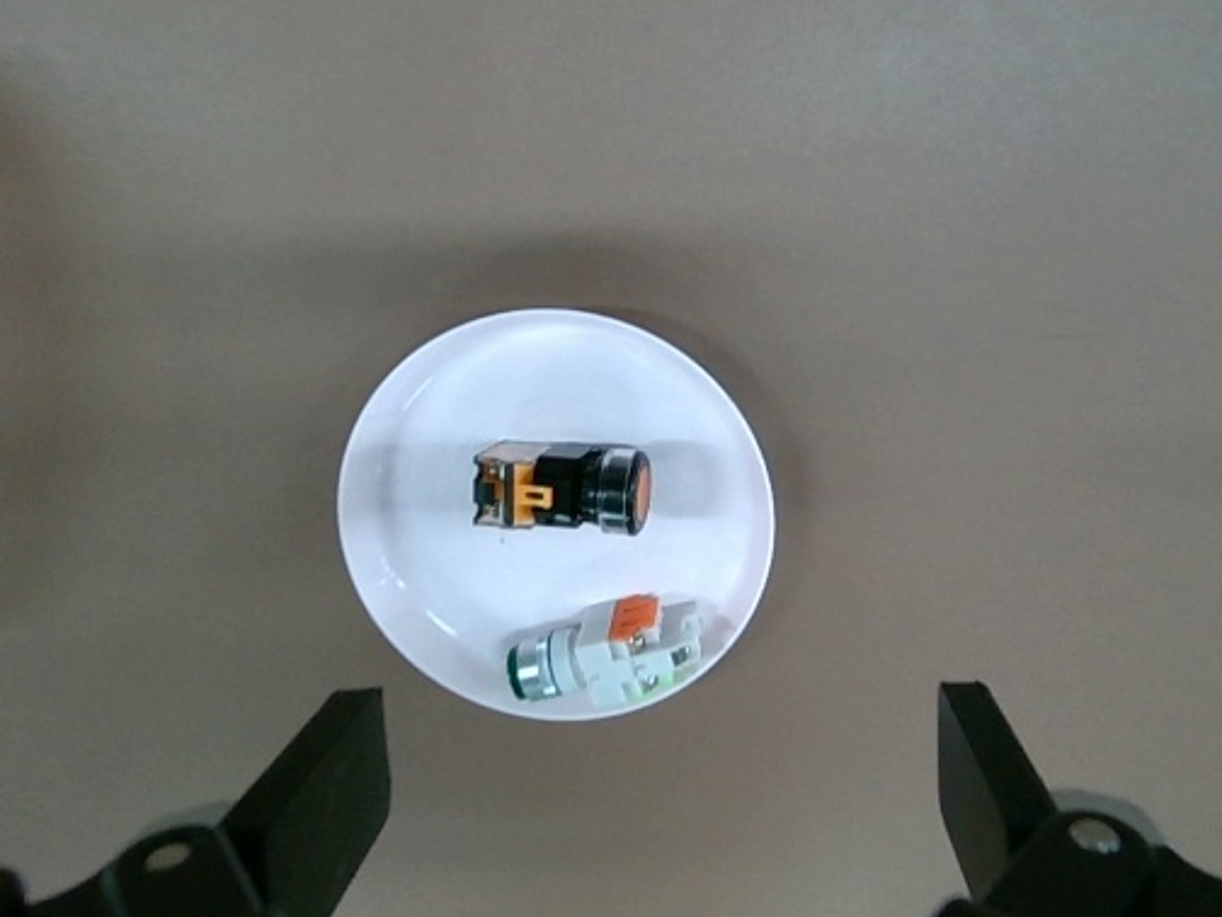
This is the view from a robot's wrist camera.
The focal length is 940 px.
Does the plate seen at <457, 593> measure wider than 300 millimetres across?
nope

